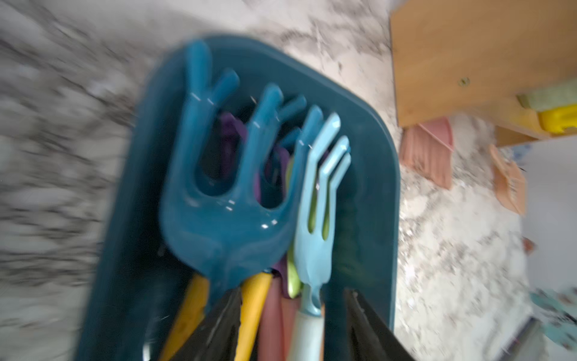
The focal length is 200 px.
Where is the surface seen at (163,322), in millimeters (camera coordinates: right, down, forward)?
(-79, 79, 124)

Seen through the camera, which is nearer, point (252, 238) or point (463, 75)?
point (252, 238)

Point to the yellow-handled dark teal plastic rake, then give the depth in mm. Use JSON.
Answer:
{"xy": [218, 231], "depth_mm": 101}

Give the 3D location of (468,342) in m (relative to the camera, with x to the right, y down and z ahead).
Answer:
(0.281, 0.235, 0.320)

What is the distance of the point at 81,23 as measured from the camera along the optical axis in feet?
0.41

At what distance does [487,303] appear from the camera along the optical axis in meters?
0.36

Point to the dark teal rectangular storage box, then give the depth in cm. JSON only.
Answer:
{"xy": [374, 203], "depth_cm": 16.8}

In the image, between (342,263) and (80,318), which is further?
(342,263)

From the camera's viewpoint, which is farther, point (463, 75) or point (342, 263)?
point (463, 75)

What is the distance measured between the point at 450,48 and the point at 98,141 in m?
0.33

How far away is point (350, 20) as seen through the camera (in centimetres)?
24.2

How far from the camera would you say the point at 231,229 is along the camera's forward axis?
0.10 metres

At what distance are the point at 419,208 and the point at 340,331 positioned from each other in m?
0.19

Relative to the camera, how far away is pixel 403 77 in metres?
0.27

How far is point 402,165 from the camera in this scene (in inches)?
10.65

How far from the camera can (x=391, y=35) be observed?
28.1 cm

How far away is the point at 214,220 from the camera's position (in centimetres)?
10.0

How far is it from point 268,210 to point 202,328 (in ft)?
0.19

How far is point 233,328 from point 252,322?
0.03 m
